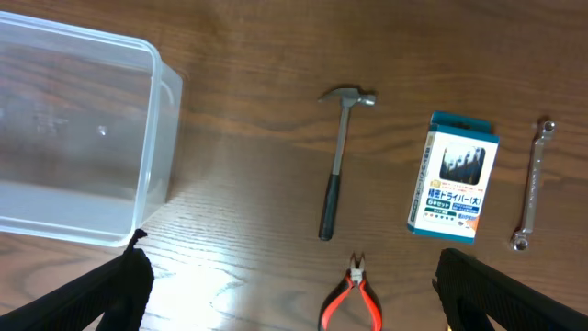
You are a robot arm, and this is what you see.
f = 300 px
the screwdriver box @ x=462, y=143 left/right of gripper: right
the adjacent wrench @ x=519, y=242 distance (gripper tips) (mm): 411
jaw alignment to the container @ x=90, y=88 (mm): left 238, then up 7
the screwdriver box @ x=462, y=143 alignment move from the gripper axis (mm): right 197, then down 50
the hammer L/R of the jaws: right
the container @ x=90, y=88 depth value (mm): 348
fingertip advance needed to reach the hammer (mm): 274
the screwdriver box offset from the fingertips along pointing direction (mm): 253
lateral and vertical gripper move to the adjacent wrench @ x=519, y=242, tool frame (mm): right 290, then down 176
